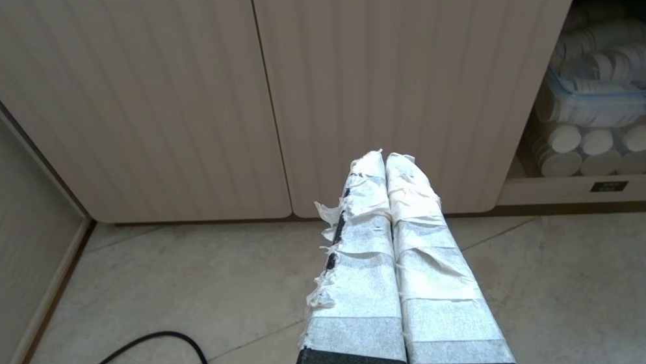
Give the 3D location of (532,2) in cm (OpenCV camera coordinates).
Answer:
(27.8, -23.8, 55.2)

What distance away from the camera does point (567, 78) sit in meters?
0.767

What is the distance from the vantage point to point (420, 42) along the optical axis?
59.9 cm

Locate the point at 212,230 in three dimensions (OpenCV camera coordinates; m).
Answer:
(-0.244, 0.108, 0.953)

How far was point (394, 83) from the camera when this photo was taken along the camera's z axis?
2.140ft

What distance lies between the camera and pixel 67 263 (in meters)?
0.889

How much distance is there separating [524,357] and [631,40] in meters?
0.690

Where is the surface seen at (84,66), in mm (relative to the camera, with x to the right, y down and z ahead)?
(-345, -166, 639)

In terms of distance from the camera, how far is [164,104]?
0.688 m

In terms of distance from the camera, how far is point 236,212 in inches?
35.34

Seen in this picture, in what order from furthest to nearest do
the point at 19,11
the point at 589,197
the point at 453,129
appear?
the point at 589,197, the point at 453,129, the point at 19,11

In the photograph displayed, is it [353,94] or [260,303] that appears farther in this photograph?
[260,303]

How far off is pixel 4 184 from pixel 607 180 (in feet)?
3.723

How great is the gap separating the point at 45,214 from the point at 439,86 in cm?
77.2

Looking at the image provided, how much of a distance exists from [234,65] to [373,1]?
218mm

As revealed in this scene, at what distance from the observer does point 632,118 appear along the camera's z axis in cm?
76.1

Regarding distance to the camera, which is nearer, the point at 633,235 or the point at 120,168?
the point at 120,168

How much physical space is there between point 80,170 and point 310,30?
514 mm

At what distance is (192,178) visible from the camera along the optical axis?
0.818 m

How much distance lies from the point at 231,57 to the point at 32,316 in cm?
61.6

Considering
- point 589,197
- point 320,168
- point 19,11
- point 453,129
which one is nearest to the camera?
point 19,11

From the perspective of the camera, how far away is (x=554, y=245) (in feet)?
2.853

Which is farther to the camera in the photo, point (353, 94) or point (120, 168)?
point (120, 168)
